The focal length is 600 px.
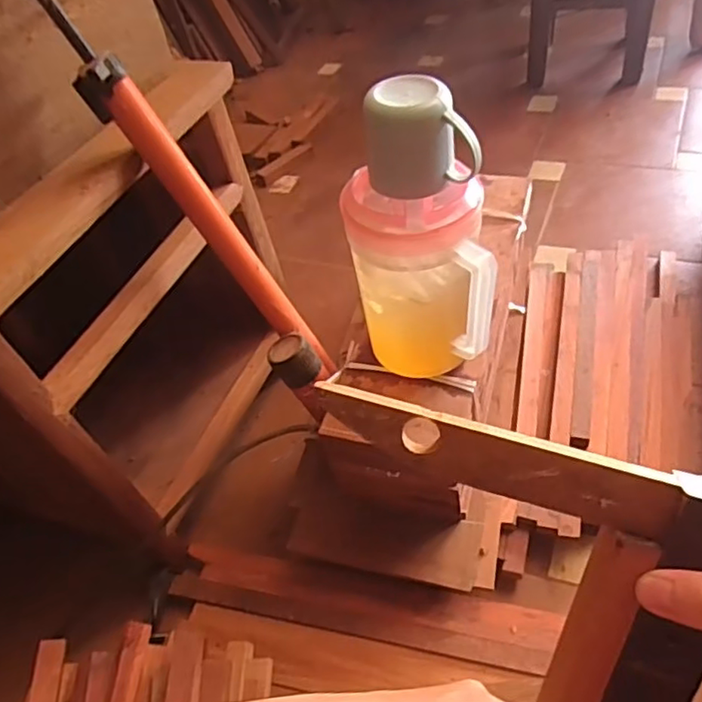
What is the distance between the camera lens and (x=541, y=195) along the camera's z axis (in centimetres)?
134.7

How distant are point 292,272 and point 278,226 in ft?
0.748

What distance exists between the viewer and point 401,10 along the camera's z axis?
86.72 inches

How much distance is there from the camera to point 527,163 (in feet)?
4.637

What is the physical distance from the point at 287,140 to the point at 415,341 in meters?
1.100

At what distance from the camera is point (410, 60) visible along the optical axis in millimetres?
1938

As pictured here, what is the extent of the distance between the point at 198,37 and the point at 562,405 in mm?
1569

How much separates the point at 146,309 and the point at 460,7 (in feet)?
6.128

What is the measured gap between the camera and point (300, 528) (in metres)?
0.797

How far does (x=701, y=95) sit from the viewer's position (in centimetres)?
161.1

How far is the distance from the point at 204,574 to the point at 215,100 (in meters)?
0.608

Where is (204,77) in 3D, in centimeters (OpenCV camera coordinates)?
(-16.8, -31.7, 74.3)

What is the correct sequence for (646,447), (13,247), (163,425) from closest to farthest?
(13,247) → (646,447) → (163,425)

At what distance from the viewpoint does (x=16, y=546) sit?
88.3 centimetres

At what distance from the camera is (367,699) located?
1.015 feet

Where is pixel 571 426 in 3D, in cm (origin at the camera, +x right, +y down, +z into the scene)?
(31.3, 10.8, 83.2)

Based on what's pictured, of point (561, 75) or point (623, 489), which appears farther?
point (561, 75)

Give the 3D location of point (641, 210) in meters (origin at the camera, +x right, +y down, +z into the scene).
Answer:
(0.603, -0.288, 1.240)

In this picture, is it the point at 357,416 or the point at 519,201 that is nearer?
the point at 357,416

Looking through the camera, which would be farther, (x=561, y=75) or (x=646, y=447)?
(x=561, y=75)

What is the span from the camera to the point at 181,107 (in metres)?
0.699

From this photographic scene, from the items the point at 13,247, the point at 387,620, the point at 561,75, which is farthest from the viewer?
the point at 561,75

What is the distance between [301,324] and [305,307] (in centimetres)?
37.7
